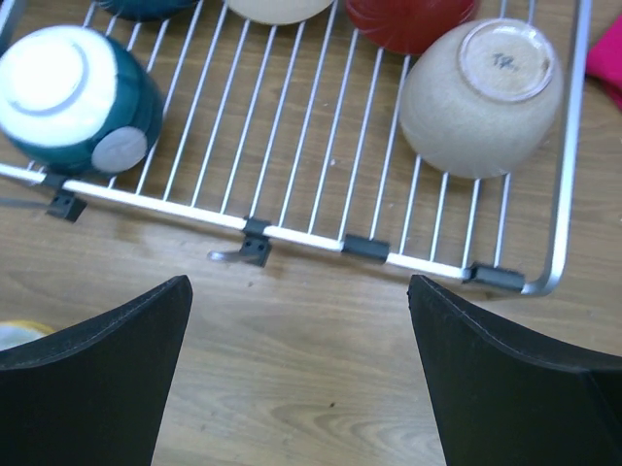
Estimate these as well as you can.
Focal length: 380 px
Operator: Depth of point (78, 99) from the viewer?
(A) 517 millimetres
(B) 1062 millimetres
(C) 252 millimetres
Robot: C
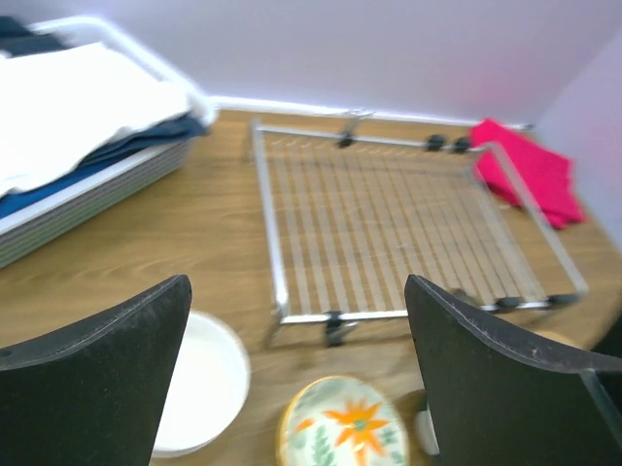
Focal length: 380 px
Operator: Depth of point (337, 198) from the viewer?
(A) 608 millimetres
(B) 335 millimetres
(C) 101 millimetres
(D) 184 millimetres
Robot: A
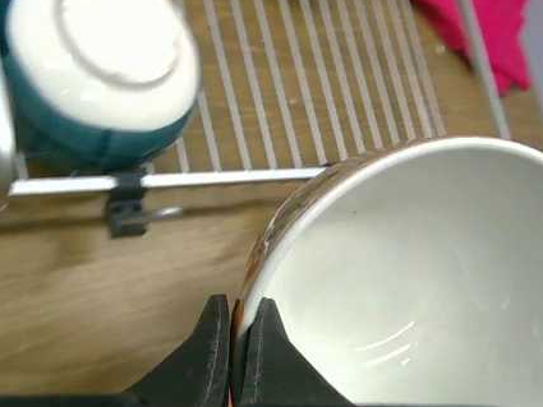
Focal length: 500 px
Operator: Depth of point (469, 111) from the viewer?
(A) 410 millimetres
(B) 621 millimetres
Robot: B
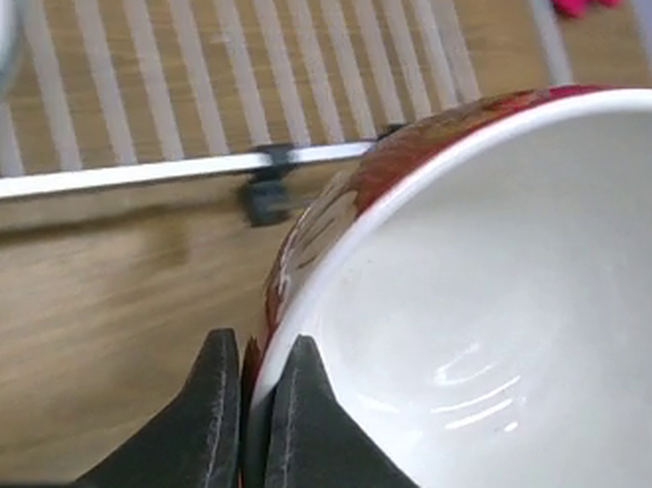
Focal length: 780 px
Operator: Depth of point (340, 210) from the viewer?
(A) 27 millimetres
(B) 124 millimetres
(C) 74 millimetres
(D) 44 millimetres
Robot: B
